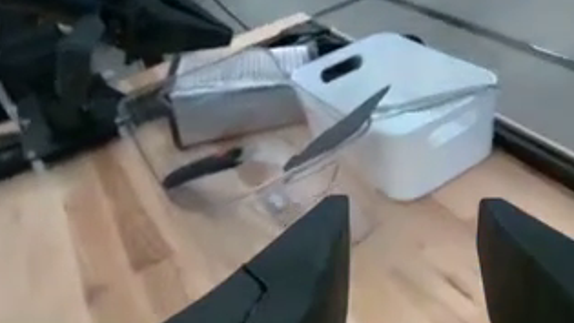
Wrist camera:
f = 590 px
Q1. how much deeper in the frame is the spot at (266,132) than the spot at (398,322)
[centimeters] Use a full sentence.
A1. The depth gap between the spot at (398,322) and the farther spot at (266,132) is 27.5 cm.

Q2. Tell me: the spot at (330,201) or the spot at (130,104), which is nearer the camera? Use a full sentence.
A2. The nearer to the camera, of the spot at (330,201) and the spot at (130,104), is the spot at (330,201).

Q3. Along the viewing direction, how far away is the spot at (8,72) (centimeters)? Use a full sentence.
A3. The distance from the camera to the spot at (8,72) comes out to 71.3 cm.

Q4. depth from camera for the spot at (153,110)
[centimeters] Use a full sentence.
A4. The distance from the camera to the spot at (153,110) comes out to 79.5 cm.

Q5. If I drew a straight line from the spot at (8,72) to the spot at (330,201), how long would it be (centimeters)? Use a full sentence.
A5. The straight-line distance between the spot at (8,72) and the spot at (330,201) is 70.2 cm.

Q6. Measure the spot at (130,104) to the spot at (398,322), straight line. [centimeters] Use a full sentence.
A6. The direct distance between the spot at (130,104) and the spot at (398,322) works out to 50.1 cm.

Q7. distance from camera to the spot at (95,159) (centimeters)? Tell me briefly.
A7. The depth of the spot at (95,159) is 76.2 cm.

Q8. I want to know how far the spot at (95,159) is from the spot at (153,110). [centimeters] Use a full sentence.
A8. The actual distance between the spot at (95,159) and the spot at (153,110) is close to 9.5 cm.

